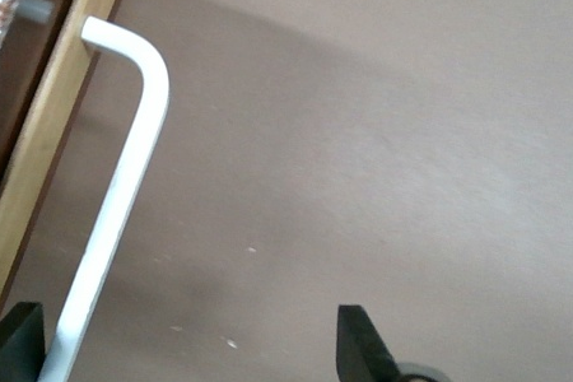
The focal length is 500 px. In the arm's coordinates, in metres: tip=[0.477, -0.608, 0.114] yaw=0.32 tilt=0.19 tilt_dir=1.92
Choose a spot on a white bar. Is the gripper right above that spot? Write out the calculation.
White bar: pixel (116, 214)
Spot straight below the gripper: (207, 273)
Offset right in the picture ≈ -0.019 m
Offset up in the picture ≈ 0.040 m
Picture right, in the arm's axes = (cos(yaw), sin(yaw)) = (cos(0.32), sin(0.32)) = (0.949, 0.315)
Picture up, in the arm's axes = (-sin(yaw), cos(yaw)) = (-0.315, 0.949)
Move = offset right × picture right + offset up × picture up = -0.019 × (0.949, 0.315) + 0.040 × (-0.315, 0.949) = (-0.031, 0.032) m
New position = tip + move = (0.477, -0.608) + (-0.031, 0.032) = (0.446, -0.576) m
Distance to move = √((-0.031)² + 0.032²) = 0.045 m
Lined up (within 0.02 m)? 0.045 ≥ 0.02, so no
